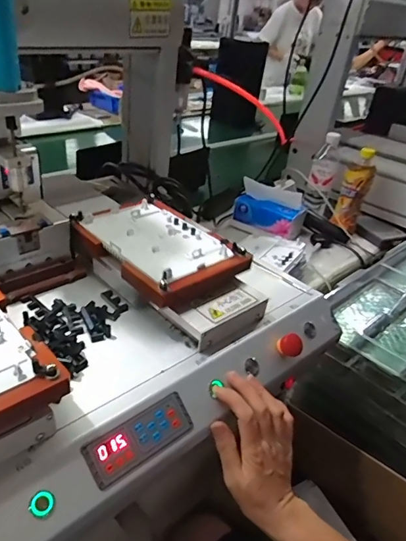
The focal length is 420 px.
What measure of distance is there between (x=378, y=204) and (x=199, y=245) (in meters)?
0.744

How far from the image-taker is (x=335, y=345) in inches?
27.39

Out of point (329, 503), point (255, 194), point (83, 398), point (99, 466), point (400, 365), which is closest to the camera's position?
point (99, 466)

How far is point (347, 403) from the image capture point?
700 millimetres

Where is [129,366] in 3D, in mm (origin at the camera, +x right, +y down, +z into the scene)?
(-82, 109, 460)

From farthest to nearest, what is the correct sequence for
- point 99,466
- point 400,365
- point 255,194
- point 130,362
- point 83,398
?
1. point 255,194
2. point 400,365
3. point 130,362
4. point 83,398
5. point 99,466

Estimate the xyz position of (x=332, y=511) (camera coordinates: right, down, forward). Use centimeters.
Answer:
(22.3, 41.8, 72.6)

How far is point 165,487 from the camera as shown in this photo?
64.8cm

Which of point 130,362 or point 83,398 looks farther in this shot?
point 130,362

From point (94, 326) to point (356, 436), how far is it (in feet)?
1.568

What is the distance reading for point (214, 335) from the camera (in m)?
0.495

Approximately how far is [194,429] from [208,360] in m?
0.079

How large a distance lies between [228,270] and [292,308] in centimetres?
10.5

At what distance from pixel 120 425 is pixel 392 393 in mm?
449

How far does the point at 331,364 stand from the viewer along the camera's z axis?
712 mm

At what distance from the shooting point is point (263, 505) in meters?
0.435

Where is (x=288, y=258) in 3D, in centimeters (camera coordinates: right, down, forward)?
(16.9, -2.0, 87.0)

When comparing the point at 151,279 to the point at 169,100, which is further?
the point at 169,100

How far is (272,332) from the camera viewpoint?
55.1 centimetres

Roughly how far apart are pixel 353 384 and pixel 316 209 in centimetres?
58.2

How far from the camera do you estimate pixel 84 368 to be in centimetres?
44.2

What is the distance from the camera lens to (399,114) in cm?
129.0

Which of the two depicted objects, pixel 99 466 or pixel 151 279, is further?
pixel 151 279
